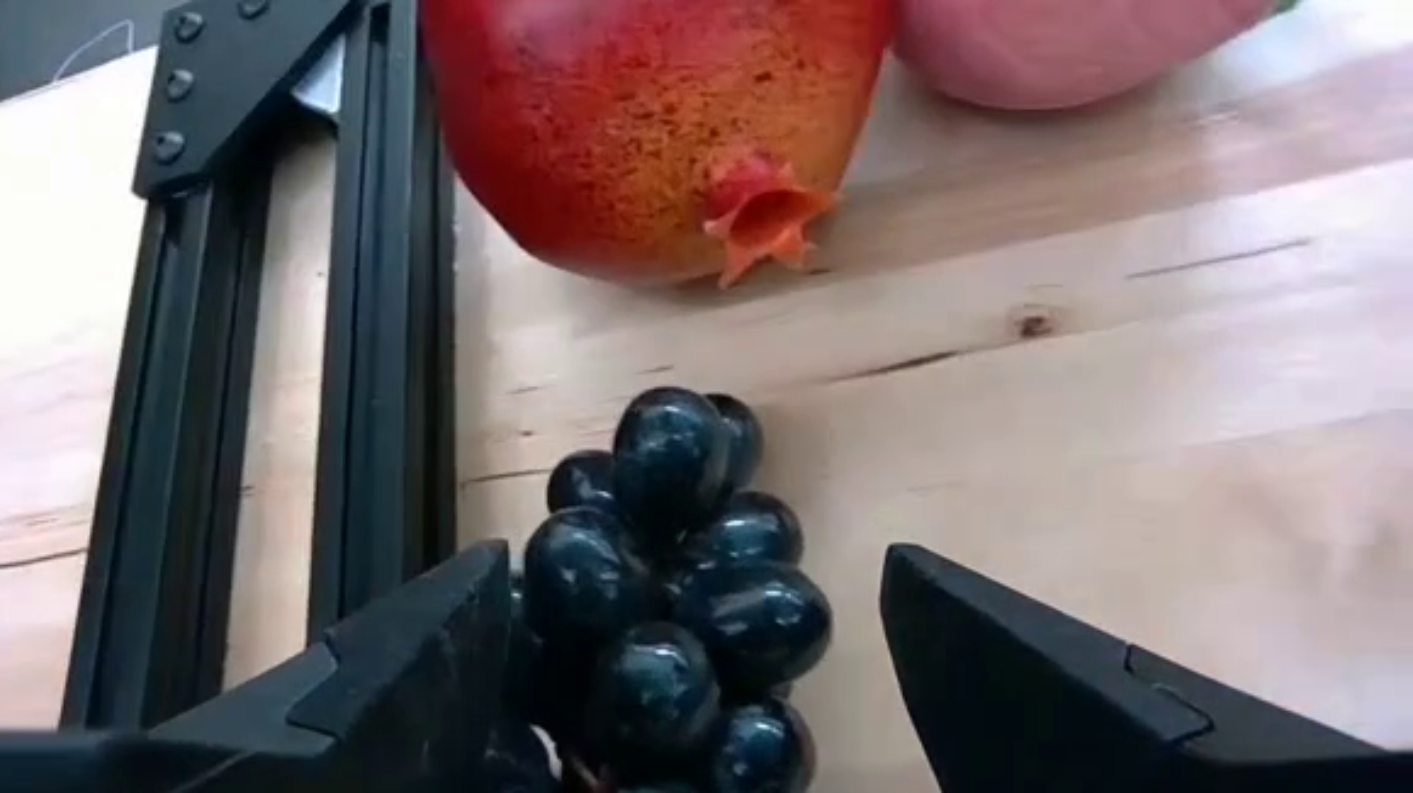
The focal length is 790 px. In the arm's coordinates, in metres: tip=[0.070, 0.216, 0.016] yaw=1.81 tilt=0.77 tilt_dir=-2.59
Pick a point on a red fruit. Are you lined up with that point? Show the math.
Red fruit: at (652, 120)
Going straight down, the gripper lands at: (712, 581)
Gap right in the image ≈ -0.002 m
Gap up in the image ≈ 0.063 m
Image right, in the arm's axes = (cos(yaw), sin(yaw)) = (cos(1.81), sin(1.81)) = (-0.237, 0.972)
Image up, in the arm's axes = (-sin(yaw), cos(yaw)) = (-0.972, -0.237)
Move = gap right × image right + gap up × image up = -0.002 × (-0.237, 0.972) + 0.063 × (-0.972, -0.237) = (-0.061, -0.017) m
Goal = tip + move = (0.070, 0.216) + (-0.061, -0.017) = (0.009, 0.199) m
Distance to move = √((-0.061)² + (-0.017)²) = 0.063 m
Lined up (within 0.02 m)? 0.063 ≥ 0.02, so no
